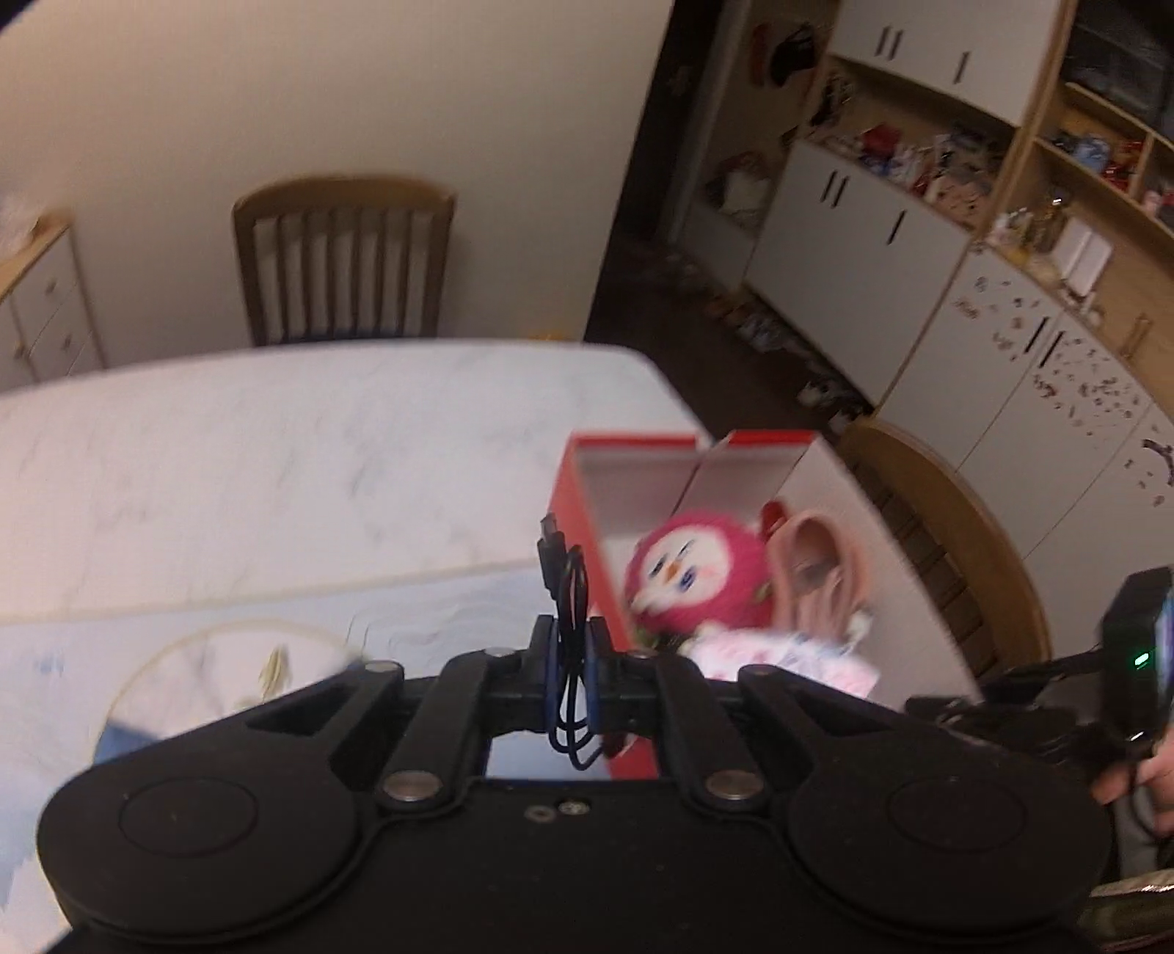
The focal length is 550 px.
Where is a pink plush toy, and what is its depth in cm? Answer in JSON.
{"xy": [698, 568], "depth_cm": 33.0}
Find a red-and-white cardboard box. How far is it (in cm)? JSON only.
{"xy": [617, 485], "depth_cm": 37.9}
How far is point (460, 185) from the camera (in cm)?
102.8
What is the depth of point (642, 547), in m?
0.375
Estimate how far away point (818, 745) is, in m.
0.066
